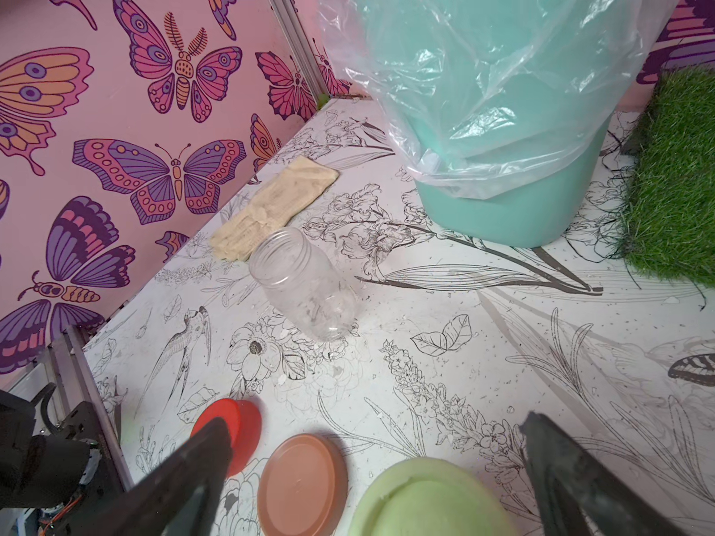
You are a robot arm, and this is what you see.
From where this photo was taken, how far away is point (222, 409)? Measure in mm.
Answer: Around 342mm.
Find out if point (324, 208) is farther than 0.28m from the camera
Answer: Yep.
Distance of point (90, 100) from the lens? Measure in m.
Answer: About 0.526m from the camera.
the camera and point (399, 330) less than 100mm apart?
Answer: Nope.
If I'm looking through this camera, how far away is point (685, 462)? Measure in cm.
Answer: Close to 20.3cm.
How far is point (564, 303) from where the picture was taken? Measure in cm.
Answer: Approximately 29.0cm.
